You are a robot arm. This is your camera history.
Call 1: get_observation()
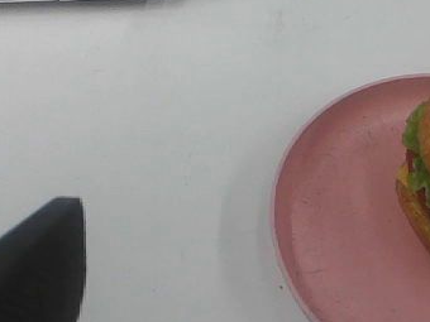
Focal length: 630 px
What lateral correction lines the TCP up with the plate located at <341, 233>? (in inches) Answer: I'd say 1.9 inches right.
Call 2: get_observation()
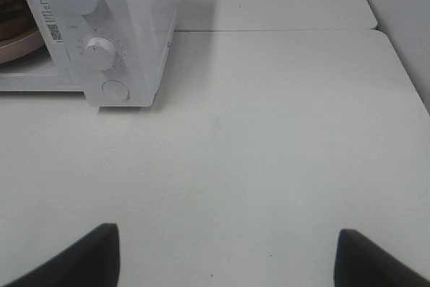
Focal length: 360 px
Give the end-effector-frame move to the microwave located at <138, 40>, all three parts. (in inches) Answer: Looks like 4.3 inches left, 1.8 inches up and 14.9 inches forward.
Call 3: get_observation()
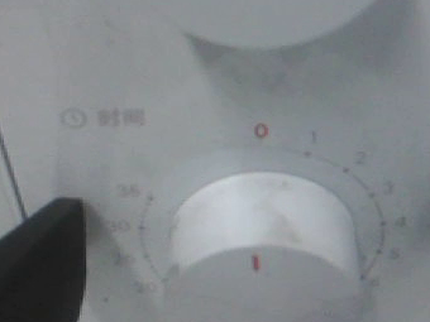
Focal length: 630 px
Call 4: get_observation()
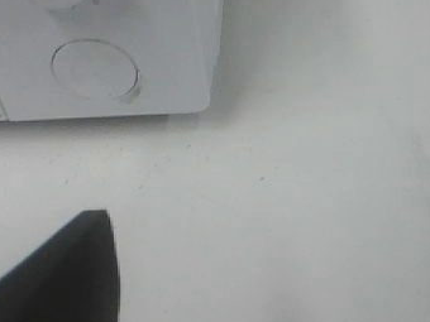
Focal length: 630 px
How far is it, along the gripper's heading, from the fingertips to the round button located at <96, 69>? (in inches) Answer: Around 6.0 inches to go.
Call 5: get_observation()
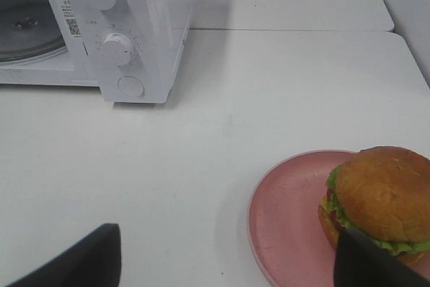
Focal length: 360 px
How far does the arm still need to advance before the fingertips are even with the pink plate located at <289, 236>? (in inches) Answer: 8.9 inches forward.
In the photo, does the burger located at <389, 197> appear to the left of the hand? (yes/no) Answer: no
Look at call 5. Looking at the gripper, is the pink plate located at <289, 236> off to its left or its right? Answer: Confirmed: right.
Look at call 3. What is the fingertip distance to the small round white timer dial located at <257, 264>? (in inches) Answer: The fingertips are 0.5 inches from the small round white timer dial located at <257, 264>.
